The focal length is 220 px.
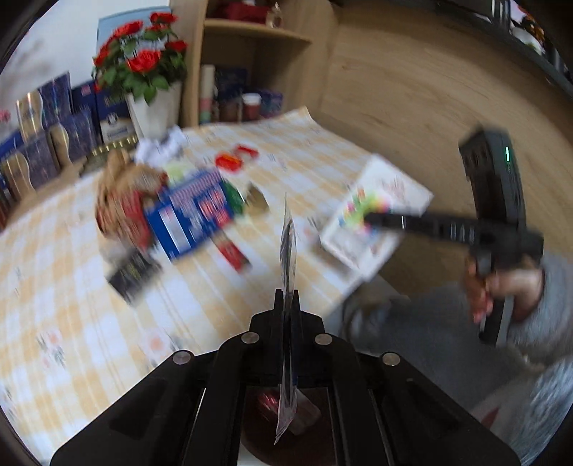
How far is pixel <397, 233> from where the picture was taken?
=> 19.7 cm
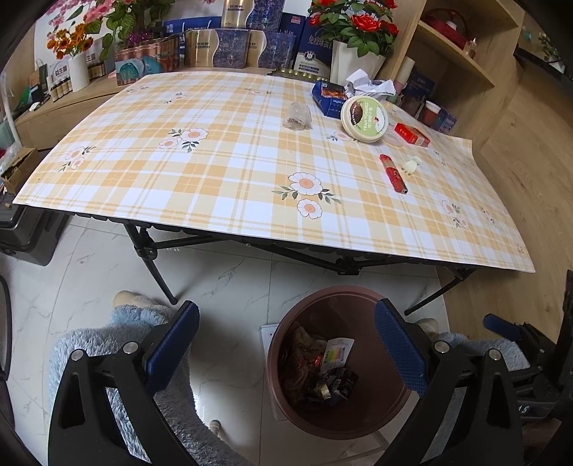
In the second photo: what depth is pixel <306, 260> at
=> 37.2 cm
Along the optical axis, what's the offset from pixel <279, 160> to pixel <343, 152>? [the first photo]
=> 11.9 cm
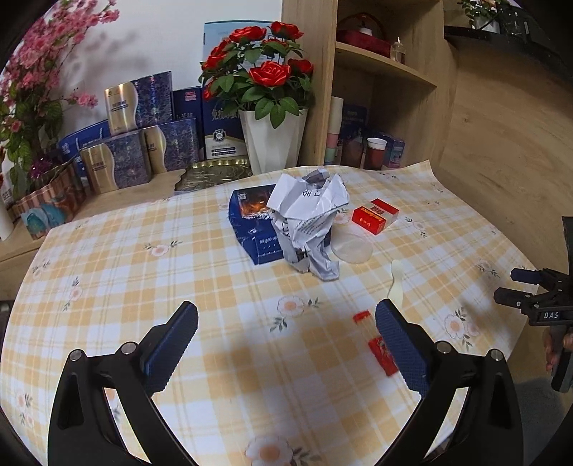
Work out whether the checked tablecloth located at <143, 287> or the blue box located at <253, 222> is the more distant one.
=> The blue box
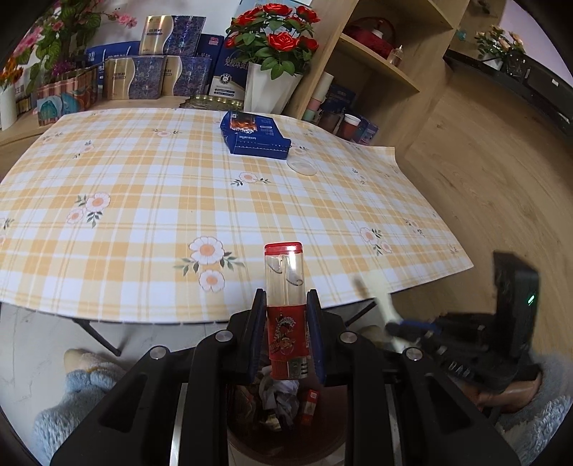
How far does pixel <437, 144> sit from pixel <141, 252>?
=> 99.1 cm
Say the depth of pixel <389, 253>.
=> 35.8 cm
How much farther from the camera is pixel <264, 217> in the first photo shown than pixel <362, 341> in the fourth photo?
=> 28.2 cm
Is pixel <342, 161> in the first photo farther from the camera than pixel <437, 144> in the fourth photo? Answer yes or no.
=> No
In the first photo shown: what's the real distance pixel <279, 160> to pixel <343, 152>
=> 24.0 cm
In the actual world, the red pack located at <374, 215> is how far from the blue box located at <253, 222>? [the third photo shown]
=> 21.1 cm
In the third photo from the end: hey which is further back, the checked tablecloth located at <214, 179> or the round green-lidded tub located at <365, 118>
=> The round green-lidded tub
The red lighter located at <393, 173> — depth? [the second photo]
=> 29.5 cm
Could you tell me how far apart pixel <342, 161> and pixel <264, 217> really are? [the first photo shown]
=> 33.5 cm
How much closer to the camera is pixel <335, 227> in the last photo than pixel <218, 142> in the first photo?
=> 19.0 cm
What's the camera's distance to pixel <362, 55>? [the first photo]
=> 55.7 cm
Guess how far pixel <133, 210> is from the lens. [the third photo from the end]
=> 18.0 cm
